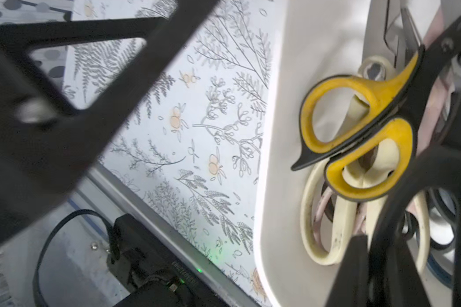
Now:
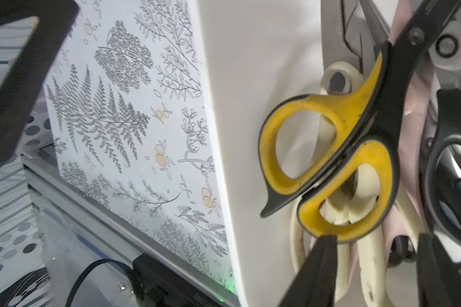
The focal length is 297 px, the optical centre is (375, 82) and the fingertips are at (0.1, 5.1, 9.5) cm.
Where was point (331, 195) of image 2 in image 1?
[352, 163]
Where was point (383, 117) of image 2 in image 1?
[411, 102]
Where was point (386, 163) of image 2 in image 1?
[408, 140]
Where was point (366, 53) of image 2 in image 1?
[400, 54]
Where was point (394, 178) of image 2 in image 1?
[411, 155]
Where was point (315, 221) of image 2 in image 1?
[337, 180]
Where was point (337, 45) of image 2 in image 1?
[378, 41]
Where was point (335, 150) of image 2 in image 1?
[367, 122]
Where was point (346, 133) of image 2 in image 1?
[379, 109]
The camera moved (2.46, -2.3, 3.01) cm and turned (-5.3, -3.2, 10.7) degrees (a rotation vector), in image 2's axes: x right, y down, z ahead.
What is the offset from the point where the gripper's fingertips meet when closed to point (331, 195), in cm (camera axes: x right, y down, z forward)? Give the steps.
In image 1: (352, 163)
Lens distortion: small
Without the rotation = (352, 163) rotated by (5.3, 3.2, -10.7) degrees = (381, 135)
Disparity in y = 135 - 195 = -60 px
Pixels from centre = 135 - 82 = 53 px
Depth = (focal length * move down - pixels from centre * move ahead) / disparity = (297 * (-2.3) - 53 * 3.01) / (-60) = (-683.1 - 159.53) / (-60) = -842.63 / (-60) = 14.0 cm
Right of the camera ≈ -2.1 cm
Down from the camera ≈ 5.0 cm
From the fingertips = (right, down, depth) - fingertips = (-2.1, 5.0, 14.0) - (0.1, 5.1, 9.5) = (-2.2, -0.1, 4.5) cm
Is that point where the fingertips would close? no
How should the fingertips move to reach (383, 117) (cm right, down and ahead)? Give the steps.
In image 1: (411, 102)
Lens distortion: small
Without the rotation = (411, 102) rotated by (5.3, 3.2, -10.7) degrees = (428, 66)
Disparity in y = 66 - 117 = -51 px
Pixels from centre = 66 - 82 = -16 px
Depth = (focal length * move down - pixels from centre * move ahead) / disparity = (297 * (-2.3) - (-16) * 3.01) / (-51) = (-683.1 - (-48.16)) / (-51) = -634.94 / (-51) = 12.4 cm
Right of the camera = (x - centre x) * depth / focal length = (383 - 375) * 12.4 / 297 = 0.3 cm
Down from the camera = (y - centre y) * depth / focal length = (117 - 82) * 12.4 / 297 = 1.5 cm
From the fingertips = (right, down, depth) - fingertips = (0.3, 1.5, 12.4) - (0.1, 5.1, 9.5) = (0.2, -3.6, 2.9) cm
Is that point where the fingertips would close? no
